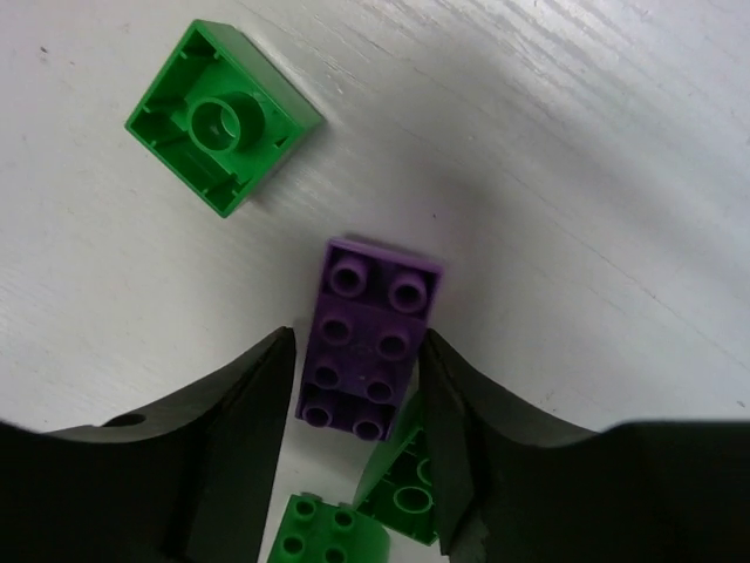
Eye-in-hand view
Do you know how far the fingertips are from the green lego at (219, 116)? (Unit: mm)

The green lego at (219, 116) is located 76 millimeters from the end effector's fingertips.

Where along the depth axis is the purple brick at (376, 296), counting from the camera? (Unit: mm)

The estimated depth of the purple brick from the camera is 128 millimeters.

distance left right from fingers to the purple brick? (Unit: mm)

The side-to-side move that centers the gripper on the purple brick is 7 millimeters to the right.

